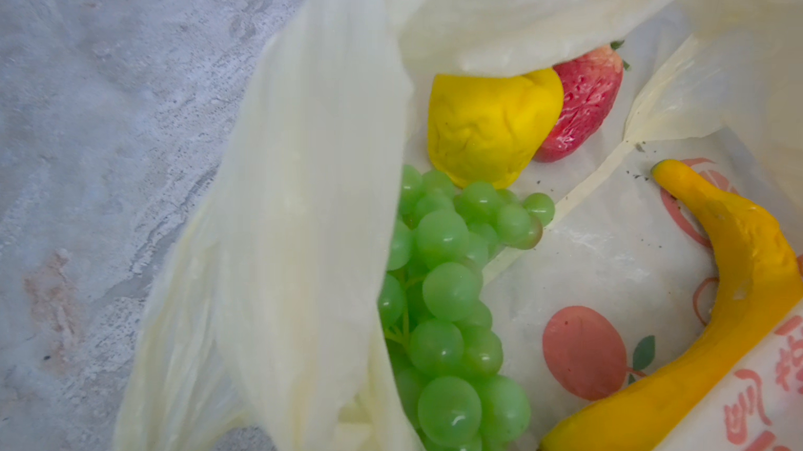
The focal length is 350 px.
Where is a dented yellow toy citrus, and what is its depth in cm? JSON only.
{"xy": [493, 117], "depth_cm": 16.1}
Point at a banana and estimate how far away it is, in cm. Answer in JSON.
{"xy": [613, 432], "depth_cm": 13.8}
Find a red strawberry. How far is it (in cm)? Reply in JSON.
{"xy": [592, 73], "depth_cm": 19.6}
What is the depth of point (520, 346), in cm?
17.6
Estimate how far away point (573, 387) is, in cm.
17.2
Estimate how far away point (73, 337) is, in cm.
15.6
